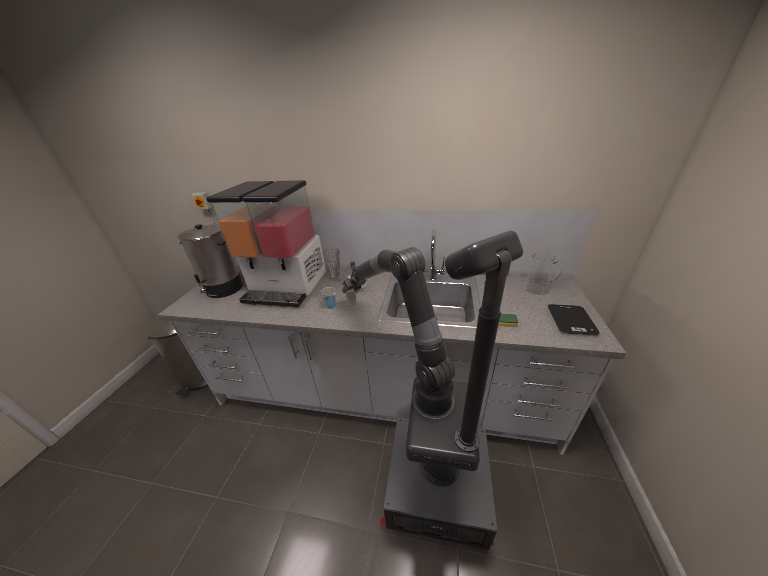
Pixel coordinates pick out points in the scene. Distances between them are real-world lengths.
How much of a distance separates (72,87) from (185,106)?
71.7 centimetres

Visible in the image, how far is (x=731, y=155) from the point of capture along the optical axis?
3.640ft

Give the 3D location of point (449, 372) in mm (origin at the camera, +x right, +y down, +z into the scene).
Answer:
(239, 309, 1033)

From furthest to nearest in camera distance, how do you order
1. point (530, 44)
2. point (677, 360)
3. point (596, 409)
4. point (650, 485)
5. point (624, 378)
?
1. point (596, 409)
2. point (624, 378)
3. point (650, 485)
4. point (677, 360)
5. point (530, 44)

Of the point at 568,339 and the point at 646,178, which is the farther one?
the point at 646,178

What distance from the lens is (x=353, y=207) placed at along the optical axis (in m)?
1.729

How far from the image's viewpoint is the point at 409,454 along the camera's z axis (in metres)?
1.024

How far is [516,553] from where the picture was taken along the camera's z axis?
1.368 m

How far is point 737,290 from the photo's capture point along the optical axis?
3.483ft

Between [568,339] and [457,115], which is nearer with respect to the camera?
[568,339]

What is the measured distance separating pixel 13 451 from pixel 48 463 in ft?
0.647

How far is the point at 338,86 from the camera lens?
4.605 ft

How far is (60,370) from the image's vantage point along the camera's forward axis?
6.580 feet

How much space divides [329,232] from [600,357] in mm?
1589

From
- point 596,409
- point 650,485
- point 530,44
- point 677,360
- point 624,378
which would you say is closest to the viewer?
point 530,44

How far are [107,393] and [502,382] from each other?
117.97 inches

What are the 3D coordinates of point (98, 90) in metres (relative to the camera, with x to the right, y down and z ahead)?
(-1.644, -1.137, 1.628)

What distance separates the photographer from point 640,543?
1372mm

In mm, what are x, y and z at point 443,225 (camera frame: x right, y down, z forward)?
(354, -372, 1685)

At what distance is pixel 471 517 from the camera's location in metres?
1.254

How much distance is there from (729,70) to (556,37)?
690 millimetres

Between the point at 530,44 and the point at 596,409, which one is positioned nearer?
the point at 530,44

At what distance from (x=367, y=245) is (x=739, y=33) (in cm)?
179.0
